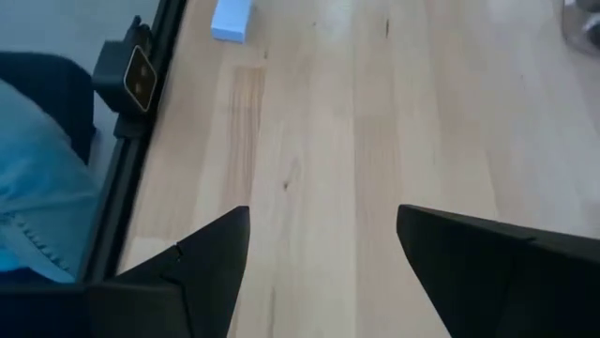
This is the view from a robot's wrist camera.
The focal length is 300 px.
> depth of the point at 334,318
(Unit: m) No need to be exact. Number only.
0.24
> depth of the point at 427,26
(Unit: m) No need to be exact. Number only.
0.37
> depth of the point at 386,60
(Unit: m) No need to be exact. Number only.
0.35
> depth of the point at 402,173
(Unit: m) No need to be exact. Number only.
0.30
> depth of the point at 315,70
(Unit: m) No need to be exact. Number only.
0.33
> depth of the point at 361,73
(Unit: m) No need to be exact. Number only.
0.33
